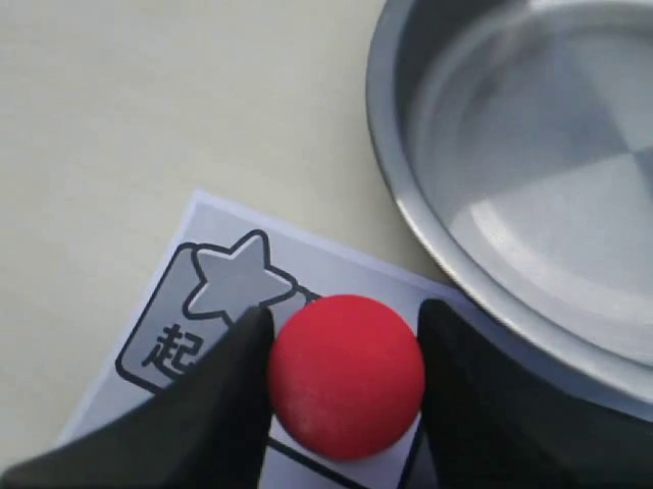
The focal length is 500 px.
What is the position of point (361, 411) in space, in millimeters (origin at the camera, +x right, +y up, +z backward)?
(7, -38, -102)

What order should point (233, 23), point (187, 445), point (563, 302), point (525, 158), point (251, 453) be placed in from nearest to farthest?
point (187, 445)
point (251, 453)
point (563, 302)
point (525, 158)
point (233, 23)

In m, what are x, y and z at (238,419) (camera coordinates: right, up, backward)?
(-0.014, -0.031, -0.082)

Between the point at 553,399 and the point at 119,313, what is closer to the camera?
the point at 553,399

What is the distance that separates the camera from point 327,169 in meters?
0.188

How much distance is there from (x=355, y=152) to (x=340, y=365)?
0.334ft

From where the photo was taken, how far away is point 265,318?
108 mm

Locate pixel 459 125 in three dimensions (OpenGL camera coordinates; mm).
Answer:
(50, 37, -187)

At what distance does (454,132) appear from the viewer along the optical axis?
0.610ft

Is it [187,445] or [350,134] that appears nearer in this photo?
[187,445]

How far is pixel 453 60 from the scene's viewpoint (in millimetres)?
194

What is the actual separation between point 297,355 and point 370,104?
0.074 metres

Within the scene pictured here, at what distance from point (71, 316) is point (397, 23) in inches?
5.76

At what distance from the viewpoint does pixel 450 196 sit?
17.4 centimetres

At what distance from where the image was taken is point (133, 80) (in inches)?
8.40

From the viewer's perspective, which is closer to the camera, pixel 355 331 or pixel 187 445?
pixel 187 445

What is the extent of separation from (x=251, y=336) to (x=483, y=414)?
45 millimetres

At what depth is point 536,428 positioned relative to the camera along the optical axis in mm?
64

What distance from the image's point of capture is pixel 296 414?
0.103 meters

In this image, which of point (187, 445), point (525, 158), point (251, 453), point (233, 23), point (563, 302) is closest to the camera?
point (187, 445)

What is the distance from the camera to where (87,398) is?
166mm

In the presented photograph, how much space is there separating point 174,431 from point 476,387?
44mm

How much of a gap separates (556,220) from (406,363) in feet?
0.307
